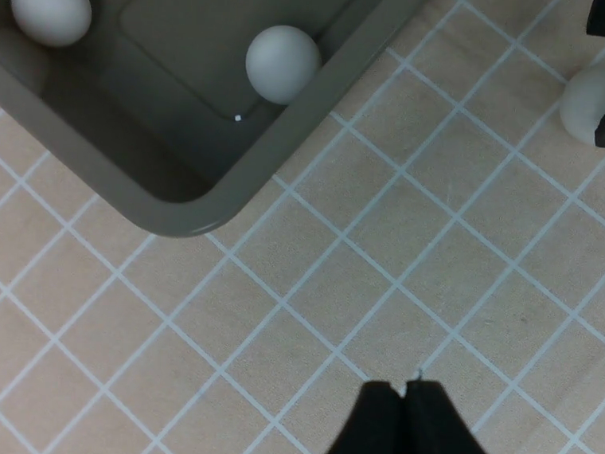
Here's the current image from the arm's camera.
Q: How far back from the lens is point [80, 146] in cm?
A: about 32.4 cm
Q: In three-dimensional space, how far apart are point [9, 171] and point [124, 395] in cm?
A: about 14.5 cm
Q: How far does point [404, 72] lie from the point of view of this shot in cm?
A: about 39.8 cm
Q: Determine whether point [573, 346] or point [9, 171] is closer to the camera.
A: point [573, 346]
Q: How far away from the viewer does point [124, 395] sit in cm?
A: about 38.9 cm
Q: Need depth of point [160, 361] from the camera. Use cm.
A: about 39.0 cm
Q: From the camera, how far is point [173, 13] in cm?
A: about 43.0 cm
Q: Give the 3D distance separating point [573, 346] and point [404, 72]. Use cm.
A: about 17.3 cm
